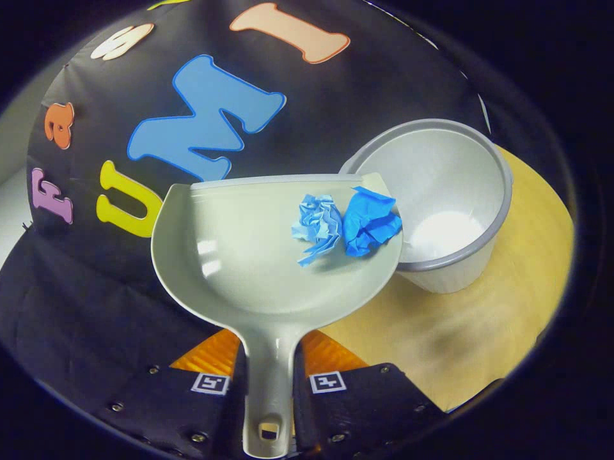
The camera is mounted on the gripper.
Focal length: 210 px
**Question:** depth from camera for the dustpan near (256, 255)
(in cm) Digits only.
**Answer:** 16.0

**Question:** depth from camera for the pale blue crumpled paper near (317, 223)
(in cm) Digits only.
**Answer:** 16.4

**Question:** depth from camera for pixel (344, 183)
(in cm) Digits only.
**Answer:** 18.5

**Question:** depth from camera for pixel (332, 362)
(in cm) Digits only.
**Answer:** 8.5

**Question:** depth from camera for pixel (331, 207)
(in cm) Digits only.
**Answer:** 16.5

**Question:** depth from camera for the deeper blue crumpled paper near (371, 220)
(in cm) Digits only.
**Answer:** 15.0

